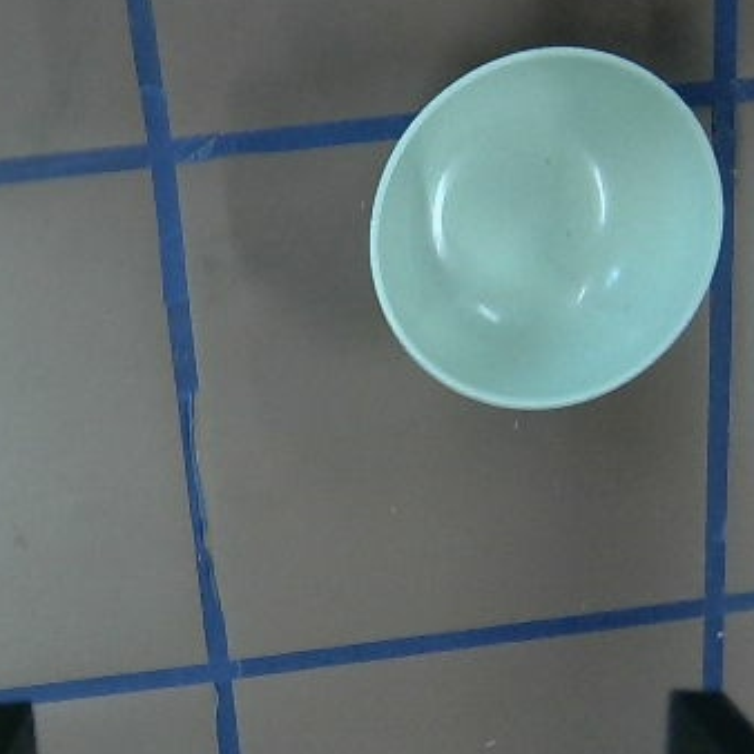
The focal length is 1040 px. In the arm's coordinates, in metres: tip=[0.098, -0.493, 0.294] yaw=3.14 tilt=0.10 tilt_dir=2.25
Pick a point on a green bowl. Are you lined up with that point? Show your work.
Green bowl: at (547, 210)
Going straight down, the gripper lands at: (253, 349)
Offset right in the picture ≈ 0.126 m
Offset up in the picture ≈ 0.057 m
Picture right, in the arm's axes = (cos(yaw), sin(yaw)) = (cos(3.14), sin(3.14)) = (-1.000, 0.002)
Picture up, in the arm's axes = (-sin(yaw), cos(yaw)) = (-0.002, -1.000)
Move = offset right · picture right + offset up · picture up = 0.126 · (-1.000, 0.002) + 0.057 · (-0.002, -1.000) = (-0.126, -0.057) m
New position = tip + move = (0.098, -0.493) + (-0.126, -0.057) = (-0.028, -0.550) m
Distance to move = √((-0.126)² + (-0.057)²) = 0.138 m
Lined up (within 0.02 m)? 0.138 ≥ 0.02, so no
